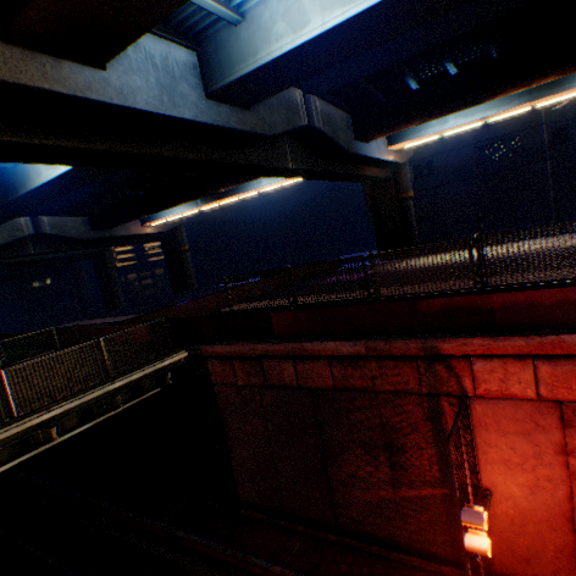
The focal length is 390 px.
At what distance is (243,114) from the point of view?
13365 mm

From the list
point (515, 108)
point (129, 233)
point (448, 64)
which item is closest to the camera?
point (448, 64)

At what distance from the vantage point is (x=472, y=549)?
24.0 ft

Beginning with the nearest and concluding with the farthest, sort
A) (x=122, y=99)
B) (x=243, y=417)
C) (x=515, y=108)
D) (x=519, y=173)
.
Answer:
(x=122, y=99), (x=243, y=417), (x=515, y=108), (x=519, y=173)

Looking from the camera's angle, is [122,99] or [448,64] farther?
[448,64]

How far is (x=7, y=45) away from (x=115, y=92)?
2.20 meters

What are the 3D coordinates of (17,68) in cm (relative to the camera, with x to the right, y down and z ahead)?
(-522, -422, 766)

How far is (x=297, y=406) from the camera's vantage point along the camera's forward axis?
11784 mm

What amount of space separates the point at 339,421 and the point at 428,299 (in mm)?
4391

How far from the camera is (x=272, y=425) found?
40.9ft

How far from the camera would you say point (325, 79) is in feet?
58.3

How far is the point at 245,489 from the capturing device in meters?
13.8

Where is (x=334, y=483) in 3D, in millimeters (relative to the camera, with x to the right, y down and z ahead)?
(1406, 5889, 11563)

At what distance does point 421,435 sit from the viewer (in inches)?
385

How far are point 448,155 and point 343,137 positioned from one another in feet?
73.9

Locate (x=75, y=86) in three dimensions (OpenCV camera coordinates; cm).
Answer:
(-462, -436, 858)

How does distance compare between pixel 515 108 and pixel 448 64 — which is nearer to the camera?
pixel 448 64

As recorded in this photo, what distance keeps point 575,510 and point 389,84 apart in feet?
59.0

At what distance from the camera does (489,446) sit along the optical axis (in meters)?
8.90

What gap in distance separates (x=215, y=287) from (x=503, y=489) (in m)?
34.6

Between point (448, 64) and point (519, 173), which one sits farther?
point (519, 173)

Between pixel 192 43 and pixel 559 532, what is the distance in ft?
51.3

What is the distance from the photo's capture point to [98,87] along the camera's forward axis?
29.6 feet
